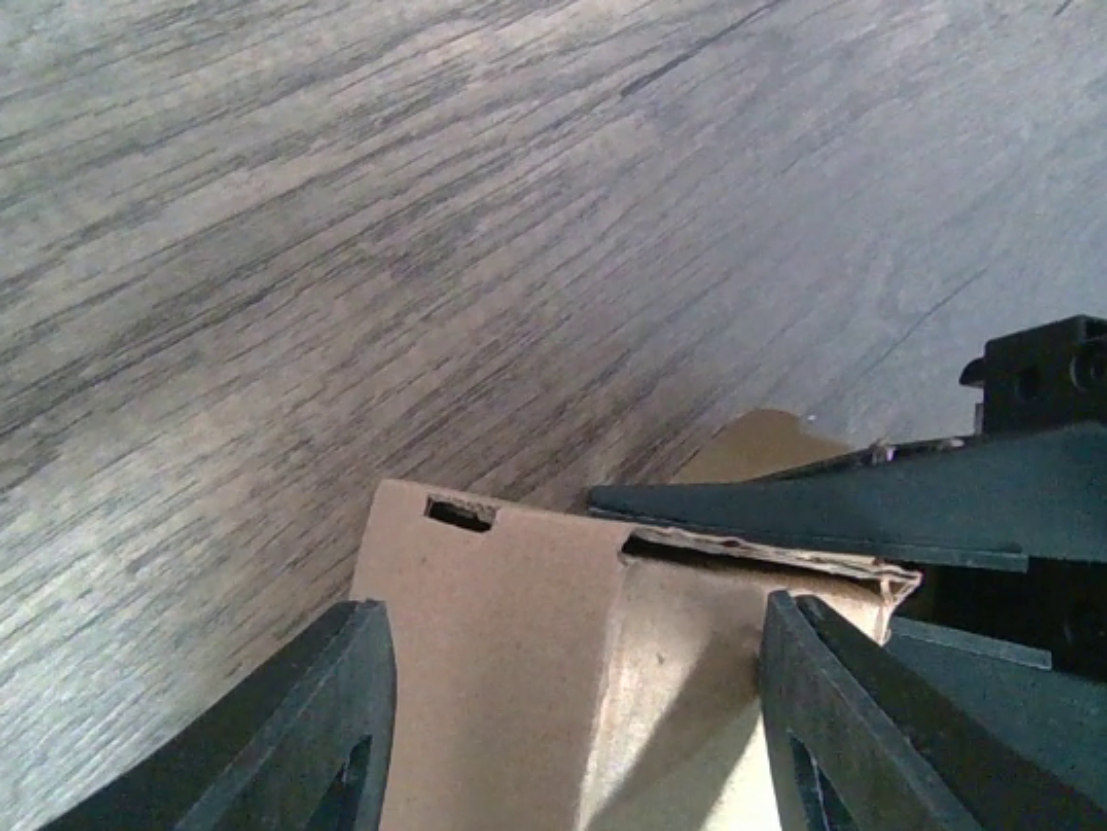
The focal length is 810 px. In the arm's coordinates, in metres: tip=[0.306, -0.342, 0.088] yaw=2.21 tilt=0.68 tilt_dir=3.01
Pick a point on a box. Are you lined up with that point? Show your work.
Box: pixel (575, 653)
Where the gripper would land if lowered straight down: (577, 646)
Gap right in the picture ≈ 0.000 m
Gap up in the picture ≈ -0.001 m
Picture right, in the arm's axes = (cos(yaw), sin(yaw)) = (cos(2.21), sin(2.21)) = (-0.597, 0.803)
Picture up, in the arm's axes = (-sin(yaw), cos(yaw)) = (-0.803, -0.597)
Move = gap right * picture right + gap up * picture up = 0.000 * (-0.597, 0.803) + (-0.001) * (-0.803, -0.597) = (0.001, 0.001) m
New position = tip + move = (0.306, -0.342) + (0.001, 0.001) = (0.307, -0.341) m
Length of the move = sqrt(0.001^2 + 0.001^2) = 0.001 m
Lined up (within 0.02 m)? 0.001 < 0.02, so yes
